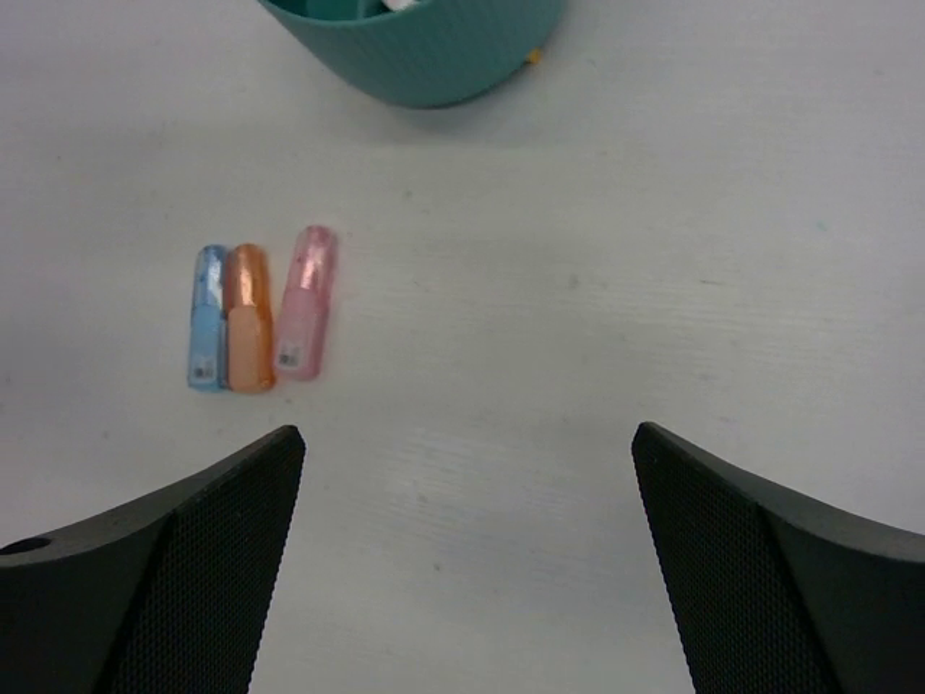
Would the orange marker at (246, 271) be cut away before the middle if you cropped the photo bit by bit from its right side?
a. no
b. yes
a
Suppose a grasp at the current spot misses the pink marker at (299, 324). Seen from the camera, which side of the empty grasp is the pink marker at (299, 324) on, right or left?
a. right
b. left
b
